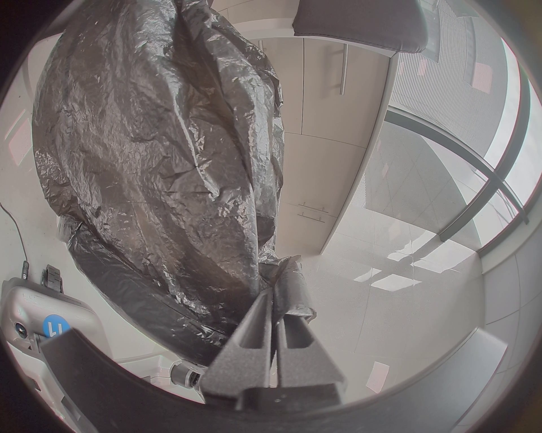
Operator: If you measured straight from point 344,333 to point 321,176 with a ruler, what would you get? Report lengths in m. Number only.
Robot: 0.868
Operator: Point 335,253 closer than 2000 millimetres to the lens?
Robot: Yes
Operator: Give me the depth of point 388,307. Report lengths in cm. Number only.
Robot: 69.0
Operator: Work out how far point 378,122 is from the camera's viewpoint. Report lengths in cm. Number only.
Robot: 30.0
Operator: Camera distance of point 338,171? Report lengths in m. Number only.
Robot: 0.501
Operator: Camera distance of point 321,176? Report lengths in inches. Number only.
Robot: 21.7
